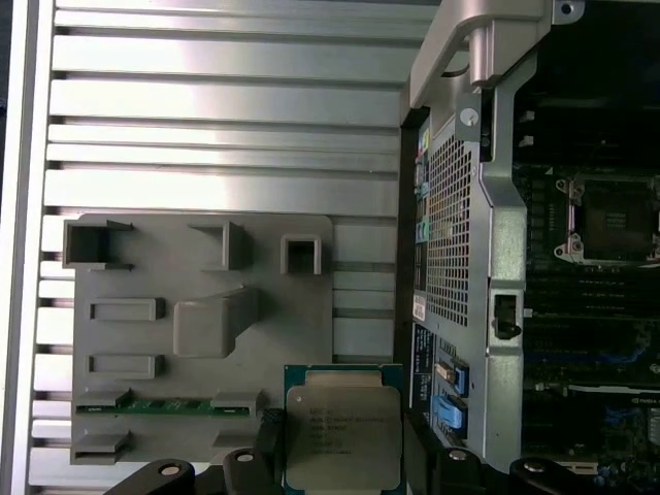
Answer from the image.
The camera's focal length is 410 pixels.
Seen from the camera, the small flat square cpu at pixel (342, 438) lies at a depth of 144 millimetres.
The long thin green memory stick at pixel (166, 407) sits 322 millimetres from the camera.
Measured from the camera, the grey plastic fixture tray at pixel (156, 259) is 344 millimetres away.
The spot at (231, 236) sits 313 millimetres from the camera.
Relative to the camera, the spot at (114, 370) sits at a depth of 331 millimetres.
